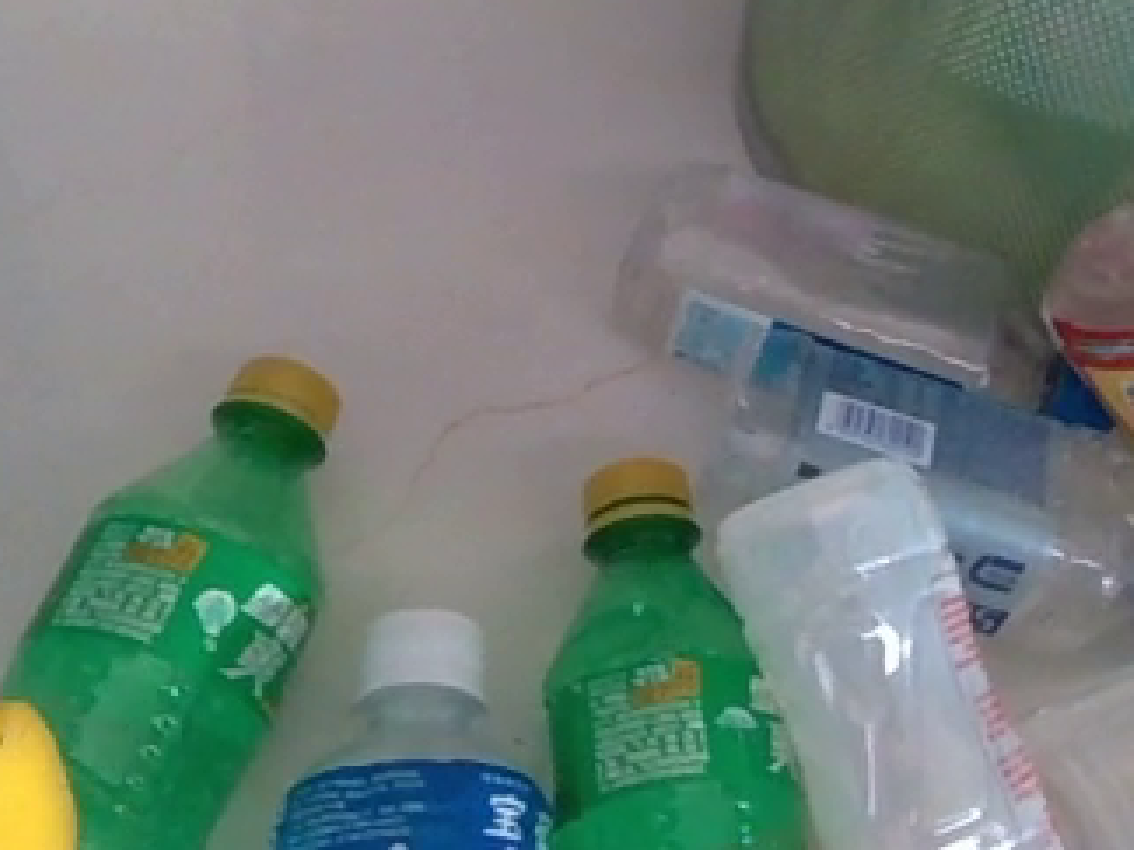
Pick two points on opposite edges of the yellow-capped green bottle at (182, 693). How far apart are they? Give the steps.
Real span ≈ 5.8 cm
Endpoints: (28, 630), (268, 728)
Span in pixels = √((268 − 28)² + (728 − 630)²) = 259 px
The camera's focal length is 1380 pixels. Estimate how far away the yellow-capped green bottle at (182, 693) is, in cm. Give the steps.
Distance from the camera = focal length × real span ÷ span in pixels = 1380 × 5.8 ÷ 259 = 30.9 cm
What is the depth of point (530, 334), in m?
0.446
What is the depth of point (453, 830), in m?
0.291
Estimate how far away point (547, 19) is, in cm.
53.8
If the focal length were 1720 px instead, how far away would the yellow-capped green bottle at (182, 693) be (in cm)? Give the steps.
Distance from the camera = focal length × real span ÷ span in pixels = 1720 × 5.8 ÷ 259 = 38.5 cm
